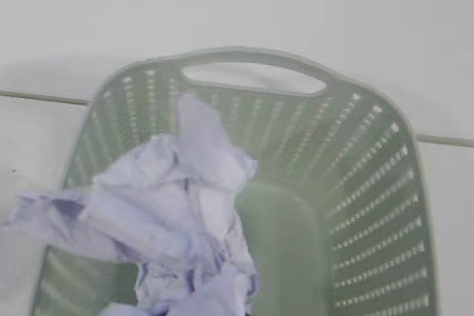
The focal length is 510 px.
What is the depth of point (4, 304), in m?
0.281
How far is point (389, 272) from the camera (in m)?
0.234
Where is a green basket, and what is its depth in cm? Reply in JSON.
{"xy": [334, 206], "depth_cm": 28.7}
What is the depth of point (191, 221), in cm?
10.0
